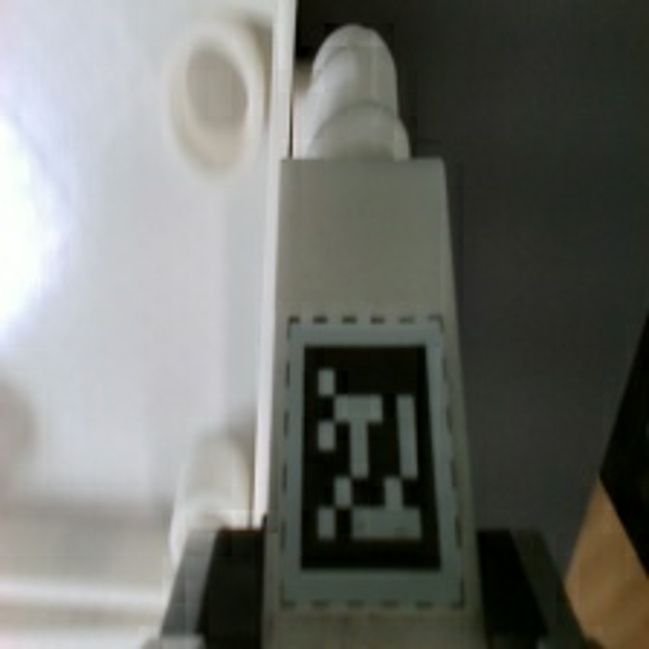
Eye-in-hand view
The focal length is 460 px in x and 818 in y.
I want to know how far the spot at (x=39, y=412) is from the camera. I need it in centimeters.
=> 20.8
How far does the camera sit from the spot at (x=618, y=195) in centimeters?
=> 20.3
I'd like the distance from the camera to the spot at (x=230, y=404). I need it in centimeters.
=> 21.5
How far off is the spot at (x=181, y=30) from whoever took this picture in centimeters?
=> 16.5
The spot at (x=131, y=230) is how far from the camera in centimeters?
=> 18.8
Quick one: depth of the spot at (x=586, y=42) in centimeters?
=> 18.1
